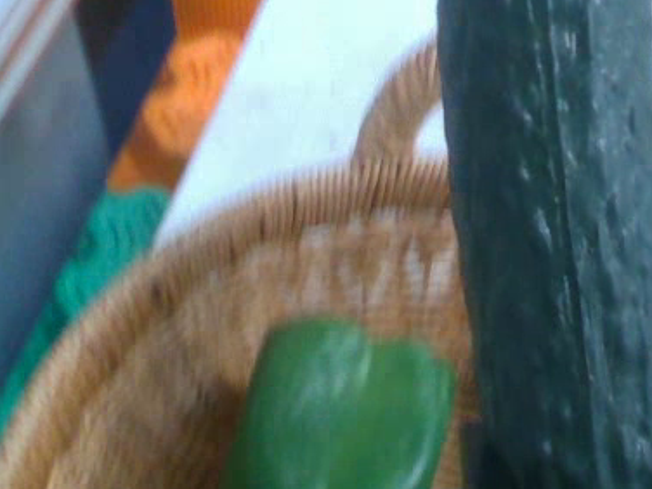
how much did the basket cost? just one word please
unknown
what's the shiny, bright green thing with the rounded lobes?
it looks like a green bell pepper.
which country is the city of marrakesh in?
marrakesh is in morocco.
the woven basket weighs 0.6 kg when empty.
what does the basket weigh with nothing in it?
the empty basket weighs 0.6 kg.
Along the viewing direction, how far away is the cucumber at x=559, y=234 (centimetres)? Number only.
14
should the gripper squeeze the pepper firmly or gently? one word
gently
